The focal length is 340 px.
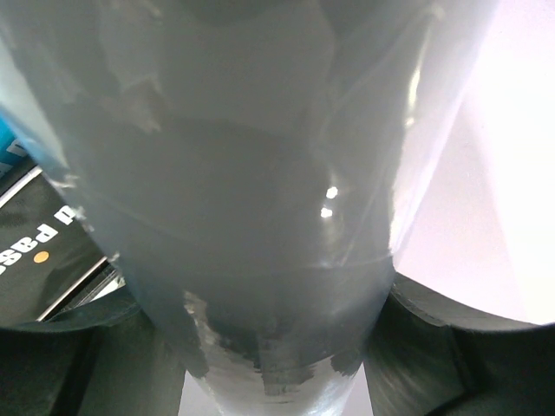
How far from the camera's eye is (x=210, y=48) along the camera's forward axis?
4.3 cm

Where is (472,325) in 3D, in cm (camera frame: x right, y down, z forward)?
(3.7, 2.2, 6.4)

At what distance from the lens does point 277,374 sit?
87 millimetres

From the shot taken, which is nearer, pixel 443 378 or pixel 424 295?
pixel 443 378

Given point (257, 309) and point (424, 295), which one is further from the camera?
point (424, 295)

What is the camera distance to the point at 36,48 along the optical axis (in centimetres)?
4.5

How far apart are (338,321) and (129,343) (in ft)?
0.15

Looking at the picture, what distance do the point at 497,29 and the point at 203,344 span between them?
0.55 m

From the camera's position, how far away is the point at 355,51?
45 millimetres

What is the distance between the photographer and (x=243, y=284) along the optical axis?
6.5cm

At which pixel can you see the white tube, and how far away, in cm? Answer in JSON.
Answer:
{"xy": [260, 174], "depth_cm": 5.2}

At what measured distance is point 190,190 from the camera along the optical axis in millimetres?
54

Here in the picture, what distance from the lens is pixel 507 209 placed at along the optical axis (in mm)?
612

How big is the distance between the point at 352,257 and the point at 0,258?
218 mm

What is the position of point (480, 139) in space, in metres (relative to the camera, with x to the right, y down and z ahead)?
(0.336, -0.119, 0.563)

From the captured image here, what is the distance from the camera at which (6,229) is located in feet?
0.60

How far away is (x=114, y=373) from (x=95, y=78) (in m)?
0.06

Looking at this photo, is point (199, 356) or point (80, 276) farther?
point (80, 276)
